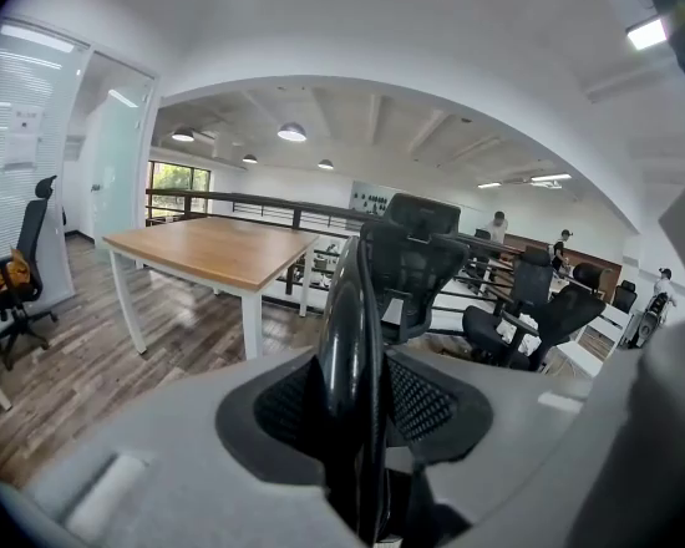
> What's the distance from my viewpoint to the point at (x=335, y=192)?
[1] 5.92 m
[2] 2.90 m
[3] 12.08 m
1
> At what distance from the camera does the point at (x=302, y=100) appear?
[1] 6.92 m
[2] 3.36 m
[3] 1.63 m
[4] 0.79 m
2
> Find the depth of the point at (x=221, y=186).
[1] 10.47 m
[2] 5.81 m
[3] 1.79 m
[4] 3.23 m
2
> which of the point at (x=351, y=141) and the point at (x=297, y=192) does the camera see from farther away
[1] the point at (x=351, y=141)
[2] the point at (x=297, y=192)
2
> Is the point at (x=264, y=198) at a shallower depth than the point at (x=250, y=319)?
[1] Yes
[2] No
2
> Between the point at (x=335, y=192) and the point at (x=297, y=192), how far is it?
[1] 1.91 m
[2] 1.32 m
2
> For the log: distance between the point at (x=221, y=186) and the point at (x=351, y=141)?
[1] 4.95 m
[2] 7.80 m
1
